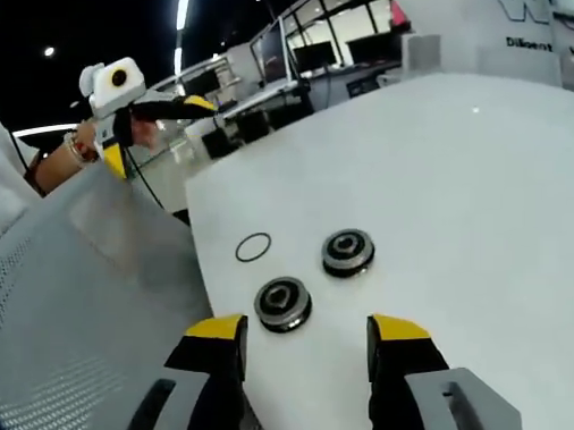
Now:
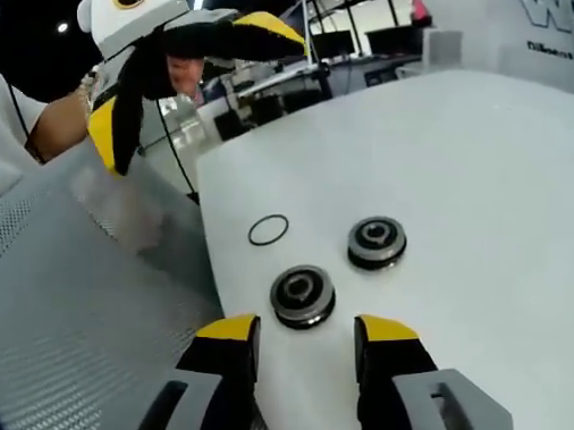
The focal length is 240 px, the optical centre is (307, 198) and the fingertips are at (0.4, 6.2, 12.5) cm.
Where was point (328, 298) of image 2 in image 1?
[304, 305]
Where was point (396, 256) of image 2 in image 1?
[366, 264]
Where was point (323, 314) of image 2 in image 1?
[302, 318]
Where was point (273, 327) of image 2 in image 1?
[258, 331]
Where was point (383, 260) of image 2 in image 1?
[354, 268]
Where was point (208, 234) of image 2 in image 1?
[199, 253]
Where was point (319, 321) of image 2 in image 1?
[299, 324]
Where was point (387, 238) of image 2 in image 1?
[355, 249]
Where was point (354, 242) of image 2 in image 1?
[327, 254]
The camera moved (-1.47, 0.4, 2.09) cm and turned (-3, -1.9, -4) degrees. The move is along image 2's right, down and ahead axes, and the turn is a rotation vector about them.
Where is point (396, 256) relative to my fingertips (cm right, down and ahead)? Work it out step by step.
Match in image 1: (366, 264)
Lens distortion: too large to triangulate
Depth by eye ≈ 15.4 cm
Right of the camera ≈ 6.2 cm
Down from the camera ≈ 4.0 cm
Offset = (right, down, depth) - fingertips = (6.2, 4.0, 15.4) - (0.4, 6.2, 12.5) = (5.8, -2.2, 2.9) cm
Is that point where the fingertips would close? no
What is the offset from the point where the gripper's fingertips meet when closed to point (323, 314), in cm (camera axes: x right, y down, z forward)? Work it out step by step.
Match in image 1: (302, 318)
Lens distortion: too large to triangulate
Depth by eye ≈ 13.4 cm
Right of the camera ≈ 1.0 cm
Down from the camera ≈ 7.0 cm
Offset = (right, down, depth) - fingertips = (1.0, 7.0, 13.4) - (0.4, 6.2, 12.5) = (0.6, 0.8, 0.9) cm
Is that point where the fingertips would close? maybe
